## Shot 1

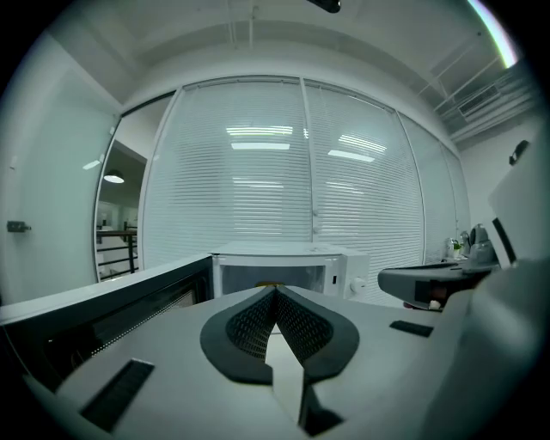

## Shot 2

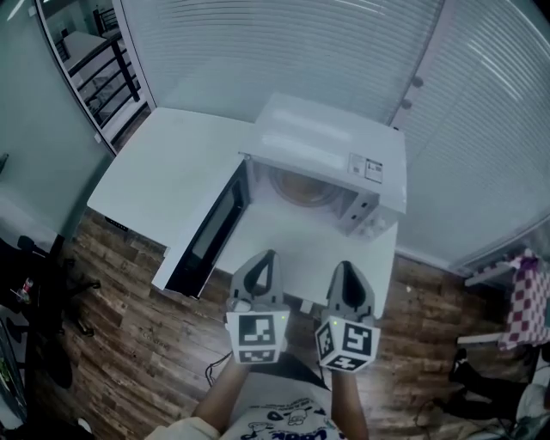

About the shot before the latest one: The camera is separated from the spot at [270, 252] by 33.9cm.
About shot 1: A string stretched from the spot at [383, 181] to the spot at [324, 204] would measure 54.6cm.
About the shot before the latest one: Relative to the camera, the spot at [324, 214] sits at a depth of 71.1cm.
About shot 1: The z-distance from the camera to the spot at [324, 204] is 71.5cm.
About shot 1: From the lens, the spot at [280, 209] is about 71.1cm away.
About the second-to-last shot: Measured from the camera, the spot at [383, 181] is 75.9cm away.
